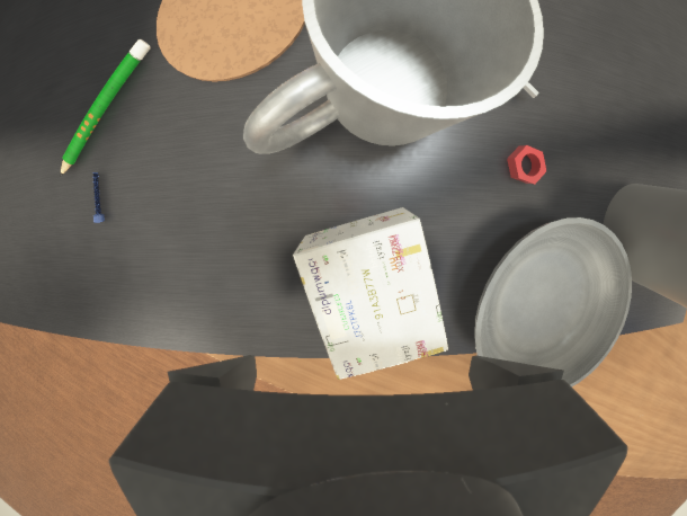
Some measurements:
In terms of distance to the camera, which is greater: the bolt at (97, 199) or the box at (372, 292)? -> bolt
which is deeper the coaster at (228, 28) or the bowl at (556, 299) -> bowl
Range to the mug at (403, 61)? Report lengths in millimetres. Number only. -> 159
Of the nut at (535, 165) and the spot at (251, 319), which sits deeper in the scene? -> spot at (251, 319)
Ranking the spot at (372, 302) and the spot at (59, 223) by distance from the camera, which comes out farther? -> spot at (59, 223)
